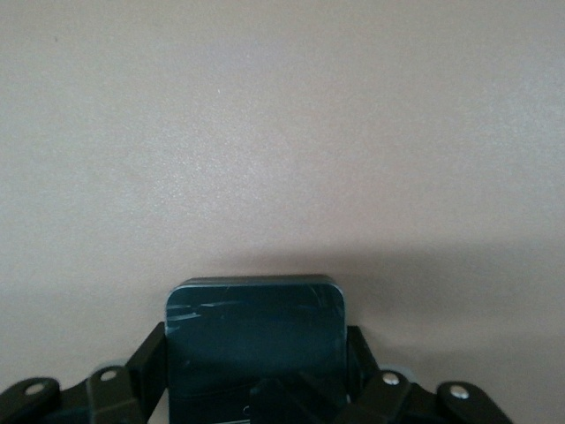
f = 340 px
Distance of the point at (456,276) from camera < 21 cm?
Yes
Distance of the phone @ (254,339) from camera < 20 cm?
Yes
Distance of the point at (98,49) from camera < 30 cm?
Yes
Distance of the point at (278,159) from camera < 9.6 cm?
No
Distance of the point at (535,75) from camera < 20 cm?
Yes
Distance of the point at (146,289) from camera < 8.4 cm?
No
